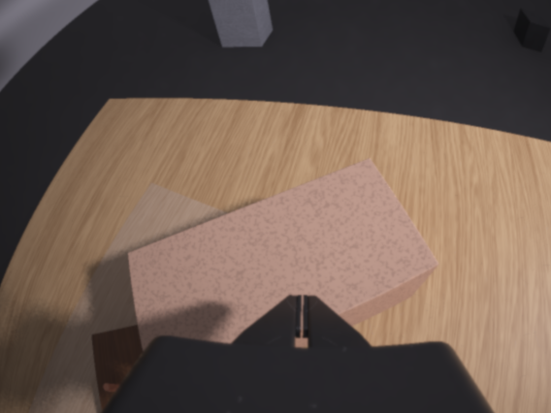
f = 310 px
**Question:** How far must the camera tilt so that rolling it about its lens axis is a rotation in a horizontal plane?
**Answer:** 32°.

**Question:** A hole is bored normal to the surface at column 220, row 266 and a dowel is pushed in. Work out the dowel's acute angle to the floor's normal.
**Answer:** 0°.

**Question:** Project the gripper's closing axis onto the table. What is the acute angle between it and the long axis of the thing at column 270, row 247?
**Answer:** 23°.

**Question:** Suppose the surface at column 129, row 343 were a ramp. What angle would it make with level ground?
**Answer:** 0°.

